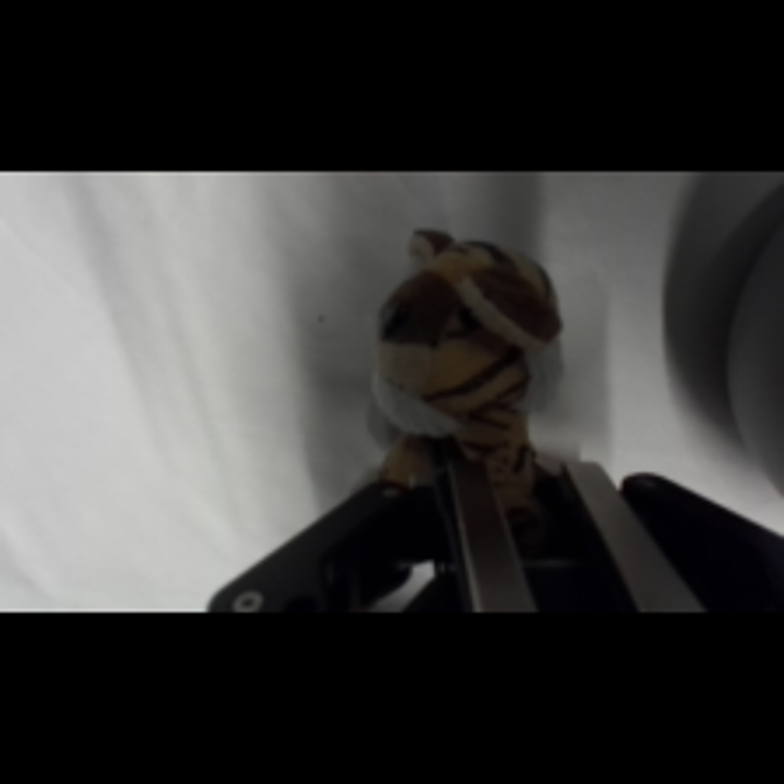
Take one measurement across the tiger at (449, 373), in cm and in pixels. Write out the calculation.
Real size ≈ 4.1 cm
Opposite edges: (381, 363), (526, 385)
Apparent size = sqrt((526 - 381)^2 + (385 - 363)^2) = 147 px
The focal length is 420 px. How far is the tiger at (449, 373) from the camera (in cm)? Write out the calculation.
Distance = focal length * real size / apparent size = 420 * 4.1 / 147 = 11.7 cm
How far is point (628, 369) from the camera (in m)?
0.180
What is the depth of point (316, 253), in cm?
17.0
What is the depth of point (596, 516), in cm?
9.4
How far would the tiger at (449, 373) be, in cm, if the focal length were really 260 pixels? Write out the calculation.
Distance = focal length * real size / apparent size = 260 * 4.1 / 147 = 7.3 cm
